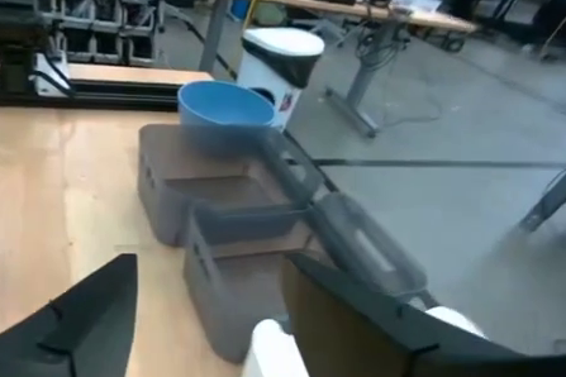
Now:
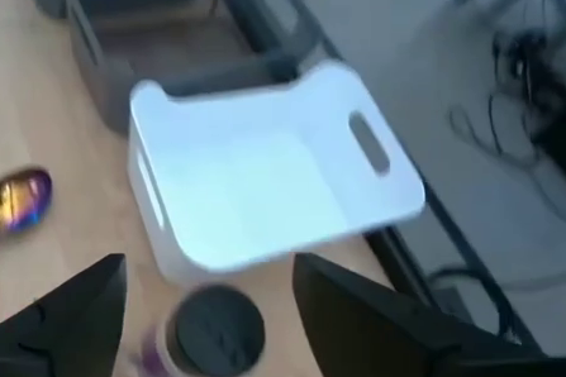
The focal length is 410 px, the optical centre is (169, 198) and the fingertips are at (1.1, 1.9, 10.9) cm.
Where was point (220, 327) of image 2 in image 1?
out of view
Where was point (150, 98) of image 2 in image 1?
[268, 331]
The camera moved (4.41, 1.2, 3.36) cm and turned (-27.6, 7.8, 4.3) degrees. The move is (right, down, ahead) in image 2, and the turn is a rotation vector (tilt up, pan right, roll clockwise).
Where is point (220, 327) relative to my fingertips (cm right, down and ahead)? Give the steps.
Same point in image 1: out of view, so can't triangulate
Depth ≈ 18.7 cm
Right of the camera = (x - centre x) · depth / focal length = (220 - 169) · 18.7 / 410 = 2.3 cm
Down from the camera = (y - centre y) · depth / focal length = (327 - 198) · 18.7 / 410 = 5.9 cm
Offset = (right, down, depth) - fingertips = (2.3, 5.9, 18.7) - (1.1, 1.9, 10.9) = (1.2, 4.0, 7.8) cm
Between the fingers? no
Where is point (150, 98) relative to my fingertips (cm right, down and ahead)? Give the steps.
Same point in image 1: (268, 331)
Lens distortion: small
With the camera's turn undone = (268, 331) rotated by (27.6, -7.8, -4.3) degrees = (209, 122)
Shift in x = 209 - 150 = 59 px
Pixels from centre = 209 - 169 = 40 px
Depth = (focal length · move right - pixels from centre · move ahead) / shift = (410 · 4.41 - 40 · 3.36) / 59 = (1808.1 - 134.4) / 59 = 1673.7 / 59 = 28.4 cm
Right of the camera = (x - centre x) · depth / focal length = (150 - 169) · 28.4 / 410 = -1.3 cm
Down from the camera = (y - centre y) · depth / focal length = (98 - 198) · 28.4 / 410 = -6.9 cm
Offset = (right, down, depth) - fingertips = (-1.3, -6.9, 28.4) - (1.1, 1.9, 10.9) = (-2.4, -8.8, 17.5) cm
Between the fingers? no
